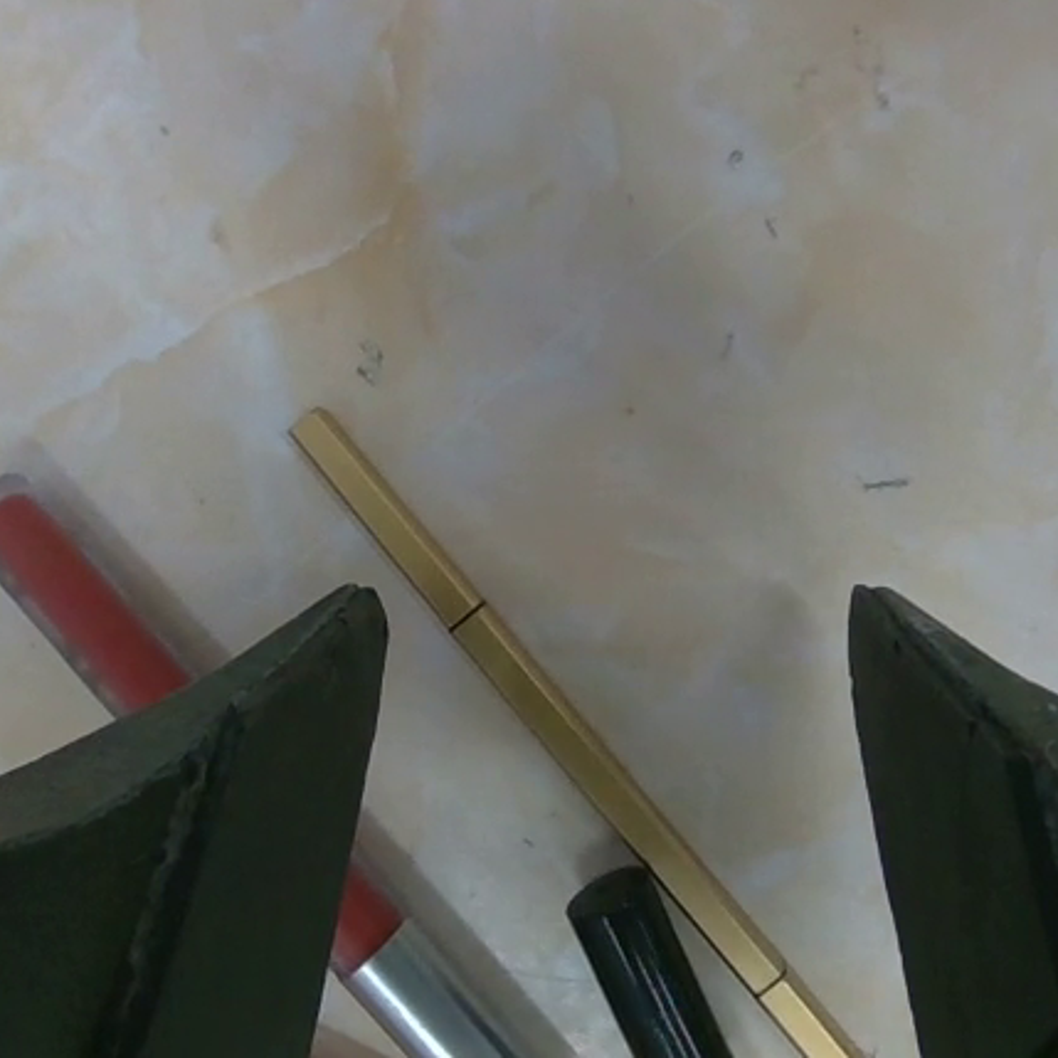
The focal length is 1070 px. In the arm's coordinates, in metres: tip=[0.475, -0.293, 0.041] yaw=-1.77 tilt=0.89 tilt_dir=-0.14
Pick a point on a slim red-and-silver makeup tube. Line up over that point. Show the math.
Slim red-and-silver makeup tube: at (388, 965)
Going straight down, the gripper lands at: (621, 591)
Gap right in the image ≈ -0.035 m
Gap up in the image ≈ -0.056 m
Image right, in the arm's axes = (cos(yaw), sin(yaw)) = (cos(-1.77), sin(-1.77)) = (-0.198, -0.980)
Image up, in the arm's axes = (-sin(yaw), cos(yaw)) = (0.980, -0.198)
Move = gap right · image right + gap up · image up = -0.035 · (-0.198, -0.980) + (-0.056) · (0.980, -0.198) = (-0.048, 0.045) m
Goal = tip + move = (0.475, -0.293) + (-0.048, 0.045) = (0.427, -0.248) m
Length of the move = √((-0.048)² + 0.045²) = 0.066 m
Lined up already (within 0.02 m)? 0.066 ≥ 0.02, so no
